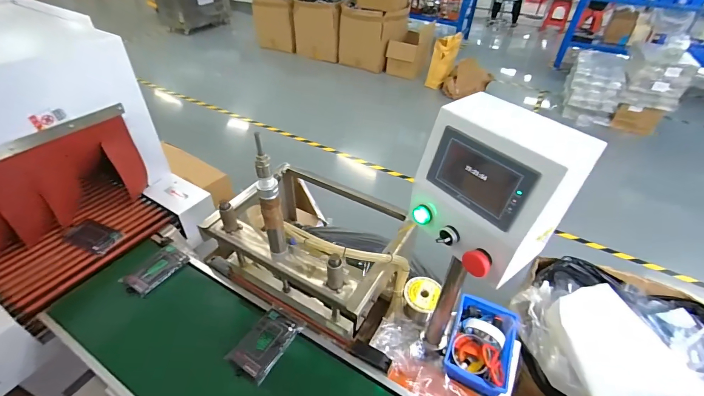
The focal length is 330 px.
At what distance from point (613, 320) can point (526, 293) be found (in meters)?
0.228

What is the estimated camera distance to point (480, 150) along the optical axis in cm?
42.7

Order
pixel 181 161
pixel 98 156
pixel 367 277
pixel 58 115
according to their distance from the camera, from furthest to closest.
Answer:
pixel 181 161, pixel 98 156, pixel 58 115, pixel 367 277

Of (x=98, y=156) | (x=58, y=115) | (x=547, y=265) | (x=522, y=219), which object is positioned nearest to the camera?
(x=522, y=219)

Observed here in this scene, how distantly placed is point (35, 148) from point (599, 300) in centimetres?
152.5

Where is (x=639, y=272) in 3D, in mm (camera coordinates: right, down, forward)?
(1731, 447, 2010)

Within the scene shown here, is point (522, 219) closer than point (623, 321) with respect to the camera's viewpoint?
Yes

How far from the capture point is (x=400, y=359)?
75.7 centimetres

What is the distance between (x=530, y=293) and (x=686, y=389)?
0.377 meters

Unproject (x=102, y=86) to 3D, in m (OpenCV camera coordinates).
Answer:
(-0.640, -0.287, 0.856)

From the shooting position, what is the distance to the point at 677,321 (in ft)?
3.409

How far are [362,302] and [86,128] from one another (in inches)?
32.73

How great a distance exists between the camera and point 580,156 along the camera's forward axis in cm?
41.8

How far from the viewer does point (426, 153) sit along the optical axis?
49.2cm

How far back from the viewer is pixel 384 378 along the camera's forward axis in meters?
0.674

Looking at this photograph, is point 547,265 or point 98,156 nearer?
point 98,156

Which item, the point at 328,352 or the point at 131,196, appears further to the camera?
the point at 131,196

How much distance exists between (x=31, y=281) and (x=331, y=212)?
1418 mm

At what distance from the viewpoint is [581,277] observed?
3.759 ft

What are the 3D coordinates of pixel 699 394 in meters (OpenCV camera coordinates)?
(0.825, 0.467, 0.791)

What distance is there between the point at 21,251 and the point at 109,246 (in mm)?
197

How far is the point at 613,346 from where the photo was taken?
0.894 m

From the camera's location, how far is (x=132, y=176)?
99.6 centimetres
